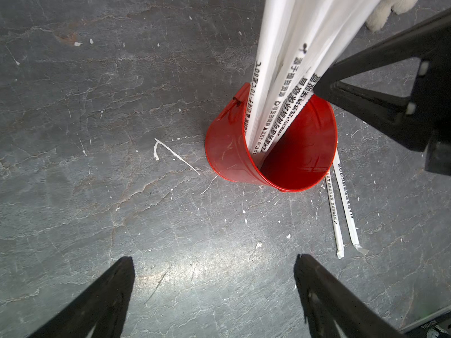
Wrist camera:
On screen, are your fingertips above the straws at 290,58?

no

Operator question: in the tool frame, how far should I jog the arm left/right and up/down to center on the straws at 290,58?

right 4.1 cm and up 8.8 cm

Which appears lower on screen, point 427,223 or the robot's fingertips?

the robot's fingertips

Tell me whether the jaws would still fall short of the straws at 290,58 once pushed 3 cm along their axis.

yes

